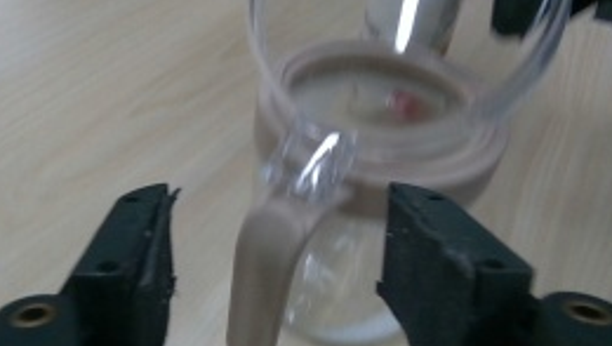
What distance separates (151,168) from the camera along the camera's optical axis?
26.9 centimetres

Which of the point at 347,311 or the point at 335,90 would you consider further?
the point at 347,311

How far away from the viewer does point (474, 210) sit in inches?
10.82

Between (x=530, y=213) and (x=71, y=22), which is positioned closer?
(x=530, y=213)

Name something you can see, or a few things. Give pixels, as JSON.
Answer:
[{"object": "curved glass handle", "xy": [295, 245]}]

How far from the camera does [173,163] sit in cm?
27.3

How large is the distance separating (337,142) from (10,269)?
0.163 m

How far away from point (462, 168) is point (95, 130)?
21.6cm

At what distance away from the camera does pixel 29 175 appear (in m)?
0.254

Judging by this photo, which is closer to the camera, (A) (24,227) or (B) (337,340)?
(B) (337,340)

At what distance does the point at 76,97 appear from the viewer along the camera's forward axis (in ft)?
1.004

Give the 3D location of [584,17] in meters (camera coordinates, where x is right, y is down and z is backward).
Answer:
(0.233, -0.131, -0.467)

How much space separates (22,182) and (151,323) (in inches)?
8.31

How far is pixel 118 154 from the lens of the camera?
0.896ft

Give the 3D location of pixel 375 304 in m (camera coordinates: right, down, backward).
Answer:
(0.028, 0.055, -0.215)

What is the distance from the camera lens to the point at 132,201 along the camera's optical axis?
9.3 centimetres

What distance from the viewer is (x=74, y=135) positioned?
0.280 meters
